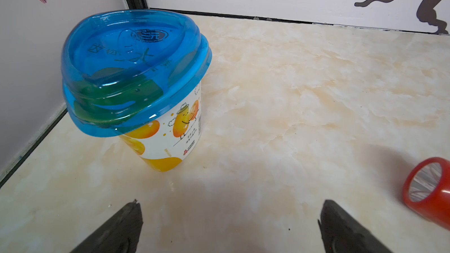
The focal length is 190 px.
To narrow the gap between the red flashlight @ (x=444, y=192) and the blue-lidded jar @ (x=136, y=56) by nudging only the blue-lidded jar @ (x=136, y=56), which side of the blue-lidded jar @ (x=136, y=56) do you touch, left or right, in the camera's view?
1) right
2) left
2) left
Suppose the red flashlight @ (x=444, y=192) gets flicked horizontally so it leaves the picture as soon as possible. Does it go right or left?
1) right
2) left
1) right
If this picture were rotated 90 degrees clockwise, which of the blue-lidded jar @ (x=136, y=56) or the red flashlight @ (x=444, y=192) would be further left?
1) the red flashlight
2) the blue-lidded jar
1) the red flashlight
